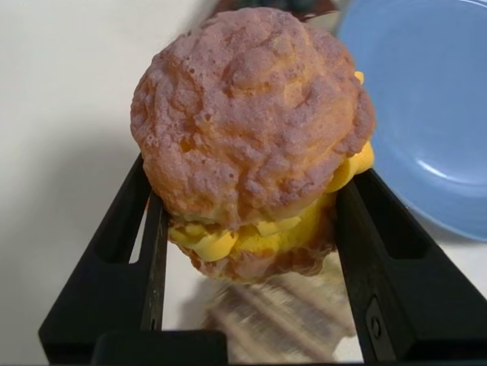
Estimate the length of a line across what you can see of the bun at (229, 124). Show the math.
True size ≈ 6.0 cm
Opposite edges: (143, 162), (353, 72)
Size in pixels = √((353 − 143)² + (162 − 72)²) = 228 px
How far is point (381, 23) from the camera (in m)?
0.27
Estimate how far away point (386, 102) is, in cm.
26.0
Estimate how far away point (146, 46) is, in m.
0.27
